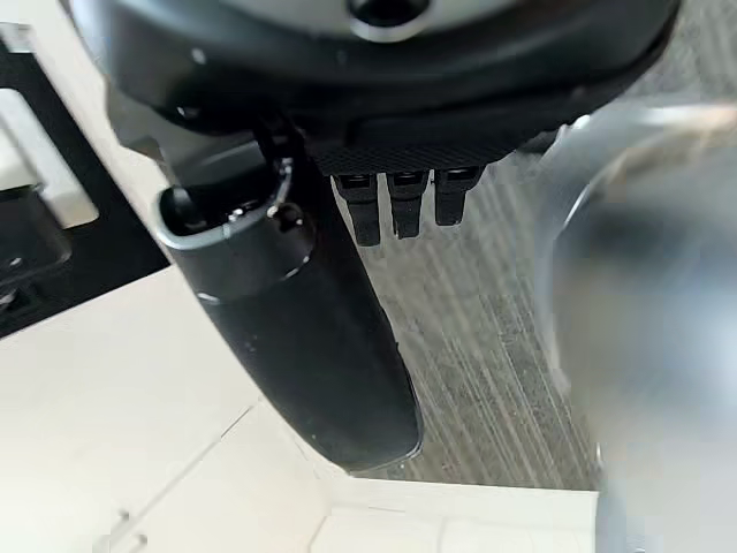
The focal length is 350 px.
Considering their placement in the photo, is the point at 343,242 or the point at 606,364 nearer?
the point at 343,242

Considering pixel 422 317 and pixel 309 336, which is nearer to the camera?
pixel 309 336

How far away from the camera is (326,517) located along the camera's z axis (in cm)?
101.2

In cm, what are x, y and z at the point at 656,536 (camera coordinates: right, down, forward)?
(6.9, 5.9, 8.1)

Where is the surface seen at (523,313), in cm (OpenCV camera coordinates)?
(30.6, 4.7, 67.4)

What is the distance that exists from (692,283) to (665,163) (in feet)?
0.17

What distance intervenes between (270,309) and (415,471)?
1.05 m

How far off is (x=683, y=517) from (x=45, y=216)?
2.193ft

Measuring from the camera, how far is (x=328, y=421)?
0.08m

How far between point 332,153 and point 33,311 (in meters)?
0.82

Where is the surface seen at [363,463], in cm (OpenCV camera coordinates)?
(-0.1, 4.8, 9.5)

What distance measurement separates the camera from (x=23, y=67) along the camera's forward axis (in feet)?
2.27

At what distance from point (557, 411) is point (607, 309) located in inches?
28.91

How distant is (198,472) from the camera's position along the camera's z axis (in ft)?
2.57

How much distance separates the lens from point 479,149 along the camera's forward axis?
0.206ft

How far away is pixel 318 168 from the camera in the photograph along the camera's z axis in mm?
64

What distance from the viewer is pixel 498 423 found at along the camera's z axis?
0.79m

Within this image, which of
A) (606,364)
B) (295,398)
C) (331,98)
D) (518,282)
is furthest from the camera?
(518,282)

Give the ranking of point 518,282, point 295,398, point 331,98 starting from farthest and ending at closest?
point 518,282, point 295,398, point 331,98

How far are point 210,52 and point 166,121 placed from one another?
0.053 ft

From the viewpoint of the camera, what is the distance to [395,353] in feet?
0.27

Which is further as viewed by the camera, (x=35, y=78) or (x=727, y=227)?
(x=35, y=78)

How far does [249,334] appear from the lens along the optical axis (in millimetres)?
64
